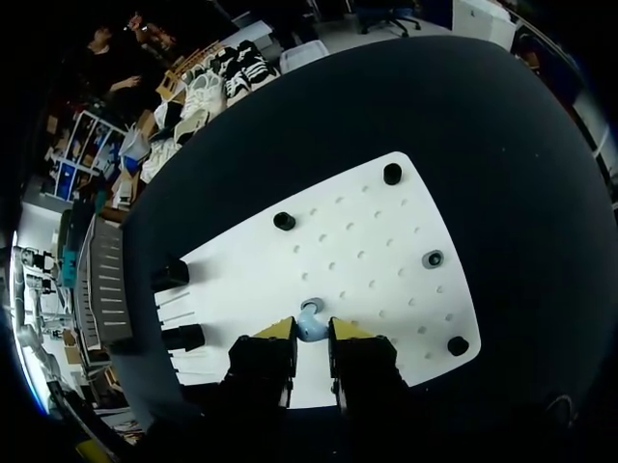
| the surface at (189, 228) depth value | 193 mm |
| the surface at (377, 130) camera depth | 144 mm |
| less depth (the surface at (154, 182) vs the small blue earbud seen at (311, 325)) | The small blue earbud seen at (311, 325) |
| the surface at (185, 188) observed depth | 208 mm |
| the surface at (322, 378) distance to camera | 121 mm |
